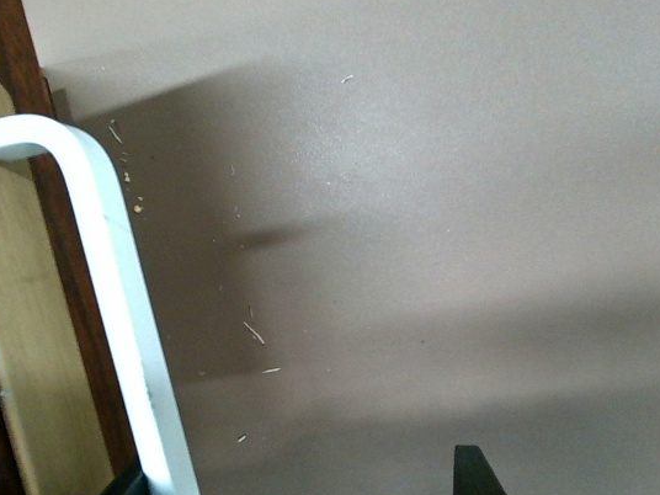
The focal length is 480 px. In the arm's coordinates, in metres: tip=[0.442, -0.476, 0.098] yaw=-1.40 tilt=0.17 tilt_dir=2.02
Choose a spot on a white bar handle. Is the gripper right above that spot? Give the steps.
White bar handle: at (16, 136)
Where the gripper would land: (357, 362)
Error right in the picture ≈ -0.073 m
Error up in the picture ≈ 0.107 m
Picture right, in the arm's axes = (cos(yaw), sin(yaw)) = (cos(-1.40), sin(-1.40)) = (0.170, -0.985)
Picture up, in the arm's axes = (-sin(yaw), cos(yaw)) = (0.985, 0.170)
Move = error right × picture right + error up × picture up = -0.073 × (0.170, -0.985) + 0.107 × (0.985, 0.170) = (0.093, 0.090) m
Goal = tip + move = (0.442, -0.476) + (0.093, 0.090) = (0.535, -0.386) m
Length of the move = √(0.093² + 0.090²) = 0.129 m
Lined up (within 0.02 m)? 0.129 ≥ 0.02, so no
